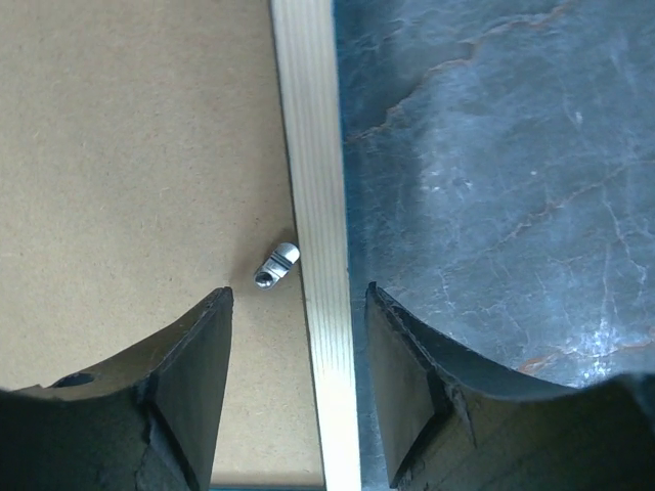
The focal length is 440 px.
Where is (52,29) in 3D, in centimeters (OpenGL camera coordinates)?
(-7.7, 6.1, -12.0)

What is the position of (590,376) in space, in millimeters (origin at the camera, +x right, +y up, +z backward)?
(103, -52, -179)

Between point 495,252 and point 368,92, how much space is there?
70 millimetres

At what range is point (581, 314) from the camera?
0.166m

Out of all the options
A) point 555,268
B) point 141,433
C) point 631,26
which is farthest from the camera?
point 555,268

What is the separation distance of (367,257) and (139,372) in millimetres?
98

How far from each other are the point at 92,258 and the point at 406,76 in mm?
122

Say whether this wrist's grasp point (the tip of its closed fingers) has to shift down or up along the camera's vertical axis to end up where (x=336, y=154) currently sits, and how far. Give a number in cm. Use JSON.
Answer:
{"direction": "up", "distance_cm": 4.5}

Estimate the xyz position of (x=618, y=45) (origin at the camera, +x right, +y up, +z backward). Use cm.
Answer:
(8.1, 5.6, -12.7)

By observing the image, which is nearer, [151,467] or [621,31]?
[151,467]

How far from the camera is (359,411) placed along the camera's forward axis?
7.22 inches

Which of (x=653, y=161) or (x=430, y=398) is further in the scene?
(x=653, y=161)

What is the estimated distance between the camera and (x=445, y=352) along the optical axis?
9.0cm

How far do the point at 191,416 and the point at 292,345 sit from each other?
0.254ft

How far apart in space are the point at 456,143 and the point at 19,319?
0.174m

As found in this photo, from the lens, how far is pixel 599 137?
0.138m

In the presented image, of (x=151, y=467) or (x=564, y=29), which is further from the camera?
(x=564, y=29)

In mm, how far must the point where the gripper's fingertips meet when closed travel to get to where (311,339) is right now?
23

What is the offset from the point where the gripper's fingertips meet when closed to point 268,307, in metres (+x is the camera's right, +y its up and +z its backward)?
(-0.011, -0.005, -0.011)

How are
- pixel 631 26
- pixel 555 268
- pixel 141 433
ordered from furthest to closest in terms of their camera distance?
pixel 555 268 > pixel 631 26 > pixel 141 433

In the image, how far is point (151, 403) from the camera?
0.221ft

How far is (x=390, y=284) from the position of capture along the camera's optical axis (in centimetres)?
16.4

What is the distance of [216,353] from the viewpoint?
0.115 metres

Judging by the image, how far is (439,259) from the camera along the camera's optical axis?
15.9 centimetres

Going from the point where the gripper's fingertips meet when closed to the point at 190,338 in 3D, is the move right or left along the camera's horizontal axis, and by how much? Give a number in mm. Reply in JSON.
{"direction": "left", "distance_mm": 20}

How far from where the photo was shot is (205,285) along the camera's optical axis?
0.157 meters

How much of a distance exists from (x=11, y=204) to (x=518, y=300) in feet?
0.595
